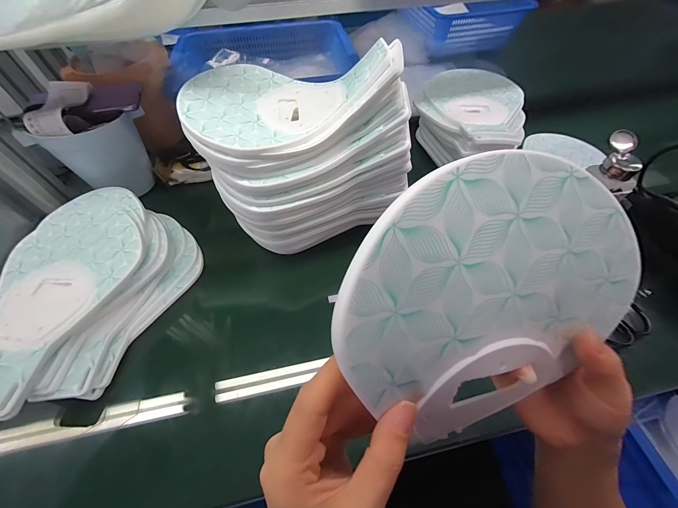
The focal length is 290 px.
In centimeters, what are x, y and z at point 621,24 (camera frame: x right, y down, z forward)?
(104.1, -84.9, 105.3)

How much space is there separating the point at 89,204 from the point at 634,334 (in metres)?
0.799

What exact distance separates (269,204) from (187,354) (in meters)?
0.995

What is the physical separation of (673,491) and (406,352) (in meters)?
0.479

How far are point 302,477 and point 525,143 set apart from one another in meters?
0.728

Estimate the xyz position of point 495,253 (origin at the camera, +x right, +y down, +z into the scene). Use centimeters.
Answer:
(7.3, 0.0, 13.2)

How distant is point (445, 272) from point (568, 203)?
0.075 metres

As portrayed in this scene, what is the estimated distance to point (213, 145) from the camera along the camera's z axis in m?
0.299

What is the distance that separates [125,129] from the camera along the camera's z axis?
468 mm

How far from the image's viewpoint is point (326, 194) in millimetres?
371

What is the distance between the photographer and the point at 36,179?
449mm

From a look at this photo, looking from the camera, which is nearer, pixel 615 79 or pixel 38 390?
pixel 38 390

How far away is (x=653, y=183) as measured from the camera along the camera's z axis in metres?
1.084

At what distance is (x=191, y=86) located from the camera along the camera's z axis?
0.340 m

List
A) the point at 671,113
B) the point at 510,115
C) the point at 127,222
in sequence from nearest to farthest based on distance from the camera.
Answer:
the point at 127,222 → the point at 510,115 → the point at 671,113

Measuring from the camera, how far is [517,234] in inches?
5.32

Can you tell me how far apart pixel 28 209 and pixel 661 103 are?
1873mm

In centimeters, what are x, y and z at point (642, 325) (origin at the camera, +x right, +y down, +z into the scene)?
(41.1, 9.7, 38.7)

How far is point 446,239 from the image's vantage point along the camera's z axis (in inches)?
4.91

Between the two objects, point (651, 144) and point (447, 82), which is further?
point (651, 144)

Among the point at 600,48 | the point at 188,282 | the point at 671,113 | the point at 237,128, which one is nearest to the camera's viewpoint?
the point at 237,128

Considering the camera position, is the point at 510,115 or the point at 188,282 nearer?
the point at 188,282

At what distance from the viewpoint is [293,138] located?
32.4cm
